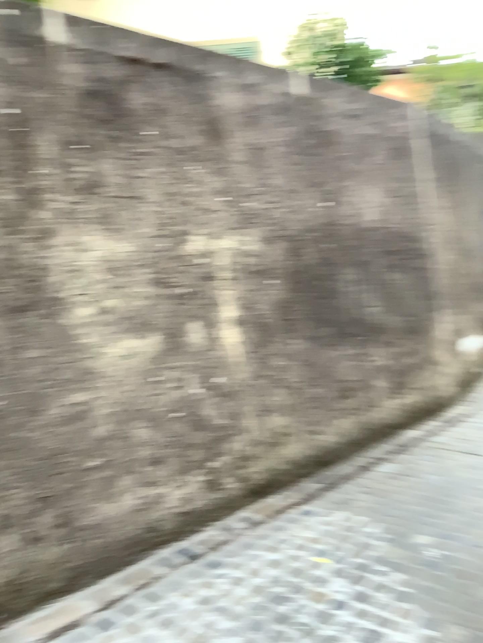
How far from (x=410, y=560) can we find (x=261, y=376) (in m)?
1.28

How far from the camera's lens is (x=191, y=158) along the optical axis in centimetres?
299

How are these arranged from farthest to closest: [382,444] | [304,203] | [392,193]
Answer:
[392,193] → [382,444] → [304,203]

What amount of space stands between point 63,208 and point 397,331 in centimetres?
310

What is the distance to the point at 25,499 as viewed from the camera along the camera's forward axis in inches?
87.0

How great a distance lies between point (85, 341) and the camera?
2.45 m

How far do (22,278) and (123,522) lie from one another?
1.21 metres

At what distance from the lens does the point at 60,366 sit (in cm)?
236

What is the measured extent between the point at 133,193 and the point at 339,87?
2.22 m

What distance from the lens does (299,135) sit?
3.70m

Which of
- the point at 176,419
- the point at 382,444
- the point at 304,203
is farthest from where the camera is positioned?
the point at 382,444

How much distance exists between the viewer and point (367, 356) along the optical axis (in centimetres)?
420

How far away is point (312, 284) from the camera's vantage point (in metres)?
3.73

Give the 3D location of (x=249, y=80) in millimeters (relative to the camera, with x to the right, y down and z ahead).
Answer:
(40, -1470, 3314)

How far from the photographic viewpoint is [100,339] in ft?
8.24

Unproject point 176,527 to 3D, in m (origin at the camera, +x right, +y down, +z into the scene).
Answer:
(-0.34, 1.07, 2.76)

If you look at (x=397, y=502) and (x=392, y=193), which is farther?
(x=392, y=193)

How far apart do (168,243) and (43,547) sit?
154cm

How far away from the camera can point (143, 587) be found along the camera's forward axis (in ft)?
7.82

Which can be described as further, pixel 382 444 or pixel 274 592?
pixel 382 444

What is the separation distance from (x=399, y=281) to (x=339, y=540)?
8.40ft

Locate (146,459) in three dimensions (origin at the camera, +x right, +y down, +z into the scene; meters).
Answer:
(-0.48, 0.69, 2.66)

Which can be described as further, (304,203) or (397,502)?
(304,203)
